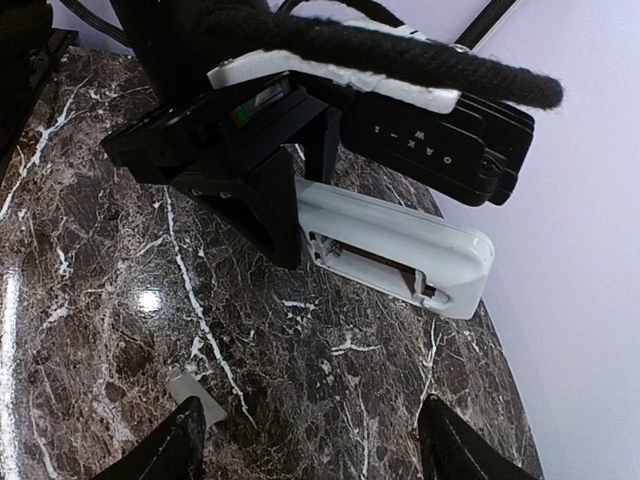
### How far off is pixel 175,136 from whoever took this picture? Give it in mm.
87mm

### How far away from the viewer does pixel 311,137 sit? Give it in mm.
147mm

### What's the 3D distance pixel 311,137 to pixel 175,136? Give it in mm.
73mm

